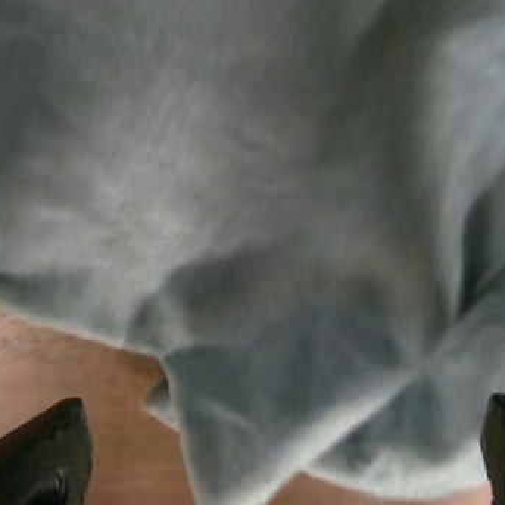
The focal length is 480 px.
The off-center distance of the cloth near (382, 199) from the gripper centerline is 2.0 centimetres to the right.
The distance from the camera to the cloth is 9.7 centimetres.
